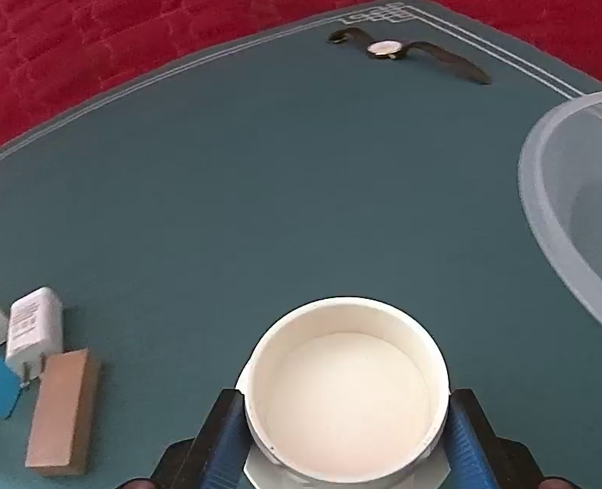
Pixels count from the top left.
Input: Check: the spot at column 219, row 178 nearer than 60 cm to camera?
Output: Yes
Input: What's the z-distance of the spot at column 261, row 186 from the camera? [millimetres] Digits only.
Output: 290
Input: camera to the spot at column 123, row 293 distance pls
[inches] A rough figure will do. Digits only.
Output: 10
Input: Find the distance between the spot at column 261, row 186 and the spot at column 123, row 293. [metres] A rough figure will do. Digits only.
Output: 0.10
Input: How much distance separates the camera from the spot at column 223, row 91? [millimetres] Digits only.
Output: 412
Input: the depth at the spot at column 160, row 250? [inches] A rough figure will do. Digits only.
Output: 11
